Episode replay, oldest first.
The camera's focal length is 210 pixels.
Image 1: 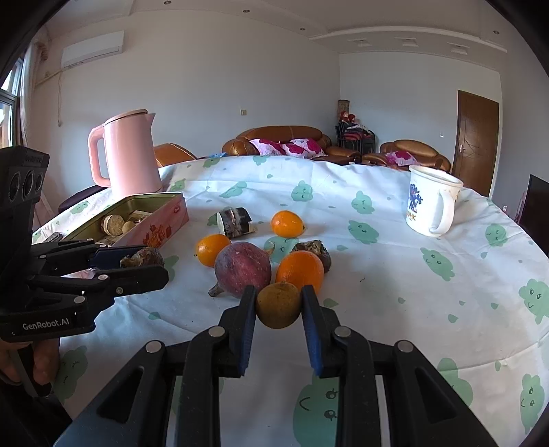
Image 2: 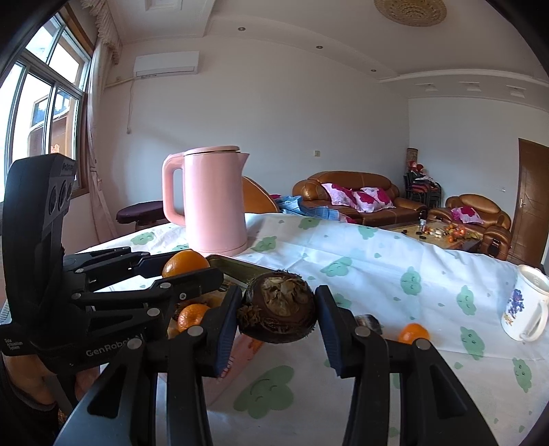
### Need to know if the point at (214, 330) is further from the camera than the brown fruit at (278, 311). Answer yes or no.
no

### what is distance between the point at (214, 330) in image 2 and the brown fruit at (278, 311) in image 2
34 millimeters

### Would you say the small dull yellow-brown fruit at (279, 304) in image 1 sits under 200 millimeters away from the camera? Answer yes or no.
yes

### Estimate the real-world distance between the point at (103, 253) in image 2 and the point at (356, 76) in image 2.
4108 millimeters

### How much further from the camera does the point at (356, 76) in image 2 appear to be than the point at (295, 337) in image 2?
2615 millimeters

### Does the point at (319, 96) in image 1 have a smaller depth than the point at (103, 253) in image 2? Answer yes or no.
no

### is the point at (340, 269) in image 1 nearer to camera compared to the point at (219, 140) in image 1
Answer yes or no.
yes

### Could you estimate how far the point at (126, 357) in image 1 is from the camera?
117 millimeters

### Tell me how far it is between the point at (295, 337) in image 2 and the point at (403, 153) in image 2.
4805 millimeters

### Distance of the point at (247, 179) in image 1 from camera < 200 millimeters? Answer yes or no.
no

